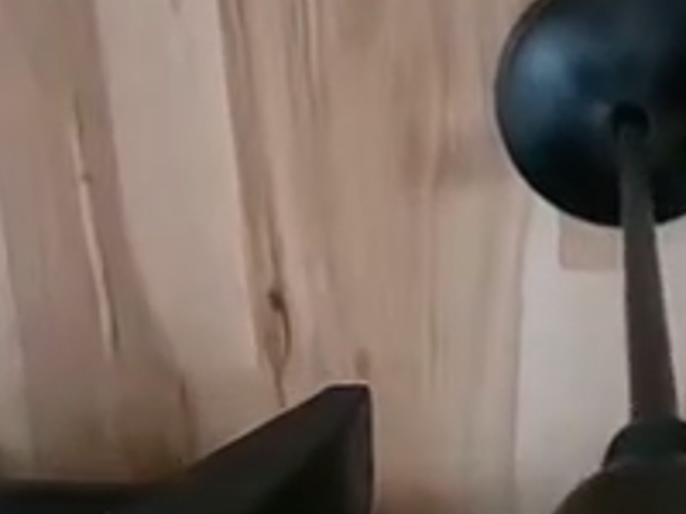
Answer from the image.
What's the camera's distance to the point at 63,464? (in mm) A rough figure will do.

357

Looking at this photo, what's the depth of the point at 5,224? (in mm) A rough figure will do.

334

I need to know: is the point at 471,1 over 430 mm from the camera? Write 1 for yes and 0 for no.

0

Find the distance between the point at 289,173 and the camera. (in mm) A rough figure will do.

311

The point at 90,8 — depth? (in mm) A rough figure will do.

308

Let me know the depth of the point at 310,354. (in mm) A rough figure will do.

327

